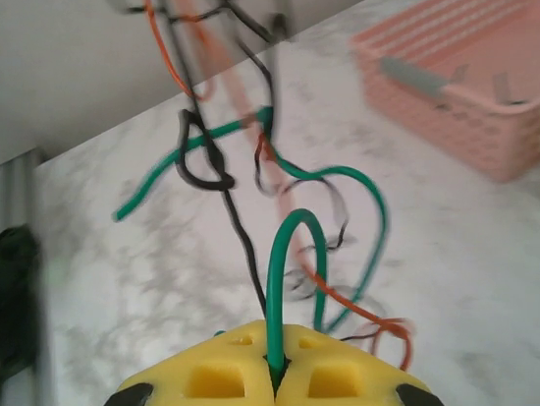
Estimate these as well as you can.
### How far does the camera sit from pixel <207, 65>?
26.6 inches

### Taking depth into account, what's the distance between pixel <419, 203> and pixel <387, 182>?
1.5 inches

### From the camera, how far is pixel <387, 182>?
14.3 inches

### Compare the depth of pixel <367, 116> and pixel <378, 72>. Which is farther?
Pixel <367, 116>

